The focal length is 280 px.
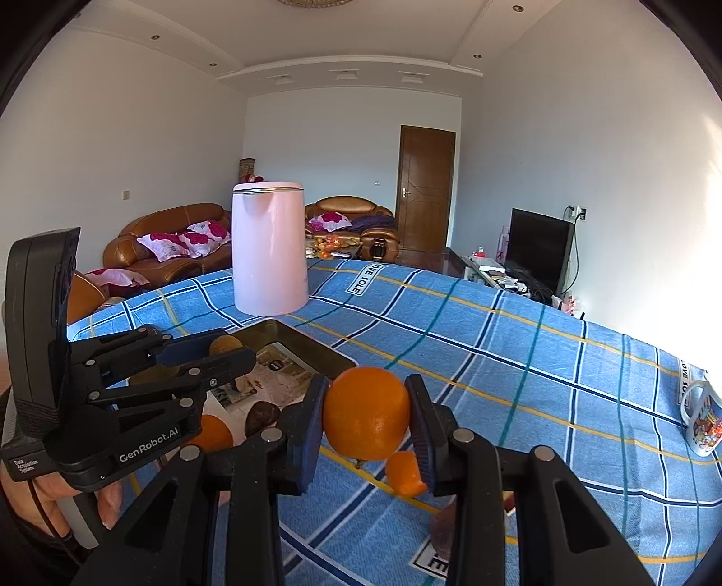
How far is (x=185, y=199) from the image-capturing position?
271.1 centimetres

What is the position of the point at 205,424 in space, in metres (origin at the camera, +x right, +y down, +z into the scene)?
(-0.126, 0.090, 0.180)

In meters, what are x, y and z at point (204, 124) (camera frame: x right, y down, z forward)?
(-2.165, -2.514, 2.646)

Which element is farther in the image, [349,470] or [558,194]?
[558,194]

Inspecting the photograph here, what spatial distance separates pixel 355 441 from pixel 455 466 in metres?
0.042

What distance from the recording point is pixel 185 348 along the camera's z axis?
16.3cm

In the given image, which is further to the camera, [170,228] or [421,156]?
[421,156]

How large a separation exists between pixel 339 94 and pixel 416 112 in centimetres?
125.3

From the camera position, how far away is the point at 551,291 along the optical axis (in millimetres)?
1361

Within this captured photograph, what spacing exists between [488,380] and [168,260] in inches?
91.41

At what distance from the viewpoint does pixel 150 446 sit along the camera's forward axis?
7.8cm

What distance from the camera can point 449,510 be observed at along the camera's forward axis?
13.4cm

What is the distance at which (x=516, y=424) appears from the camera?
23.8 cm

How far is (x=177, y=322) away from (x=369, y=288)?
34.4 centimetres

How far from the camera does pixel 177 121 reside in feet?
7.082

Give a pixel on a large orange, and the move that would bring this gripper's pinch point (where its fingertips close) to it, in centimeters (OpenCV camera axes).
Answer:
[366,413], offset (0.0, 0.1, -3.3)

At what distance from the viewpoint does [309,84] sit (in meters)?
3.184

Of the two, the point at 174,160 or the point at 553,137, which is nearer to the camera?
the point at 553,137
